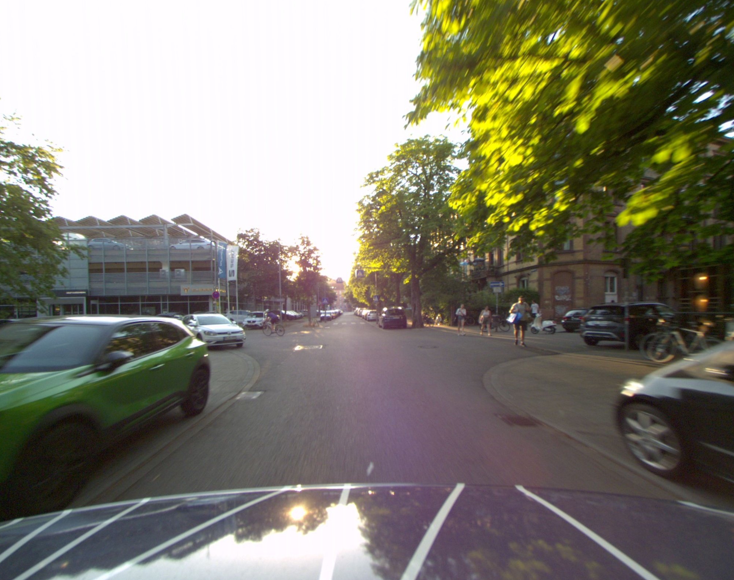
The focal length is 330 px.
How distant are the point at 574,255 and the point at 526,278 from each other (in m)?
4.26

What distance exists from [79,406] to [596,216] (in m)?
14.8

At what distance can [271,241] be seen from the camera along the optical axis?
32968 millimetres

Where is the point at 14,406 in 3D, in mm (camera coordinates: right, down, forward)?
(-2681, 883, 2329)

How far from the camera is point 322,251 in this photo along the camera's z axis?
104ft

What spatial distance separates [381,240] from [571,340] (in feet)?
40.0

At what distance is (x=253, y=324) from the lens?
2651 cm

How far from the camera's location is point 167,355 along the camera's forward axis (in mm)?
4280

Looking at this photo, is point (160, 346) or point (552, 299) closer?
point (160, 346)

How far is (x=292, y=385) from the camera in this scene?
7335 mm

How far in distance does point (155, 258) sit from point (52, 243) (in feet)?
55.9

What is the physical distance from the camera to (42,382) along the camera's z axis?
111 inches

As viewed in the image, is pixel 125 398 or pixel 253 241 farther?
pixel 253 241

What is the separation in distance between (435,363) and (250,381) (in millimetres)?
5231

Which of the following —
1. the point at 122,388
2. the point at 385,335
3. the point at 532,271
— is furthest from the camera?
the point at 532,271

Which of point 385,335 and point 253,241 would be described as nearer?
point 385,335

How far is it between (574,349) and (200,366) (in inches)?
495

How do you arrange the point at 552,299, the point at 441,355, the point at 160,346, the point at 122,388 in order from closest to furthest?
the point at 122,388, the point at 160,346, the point at 441,355, the point at 552,299

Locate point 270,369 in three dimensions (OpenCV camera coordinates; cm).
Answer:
(-278, 228, 926)

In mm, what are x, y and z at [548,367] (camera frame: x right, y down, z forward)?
(4784, 2083, 9047)

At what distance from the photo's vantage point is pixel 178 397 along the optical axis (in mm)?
4333

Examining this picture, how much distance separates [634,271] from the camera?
11973 millimetres

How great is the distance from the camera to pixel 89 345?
326 centimetres
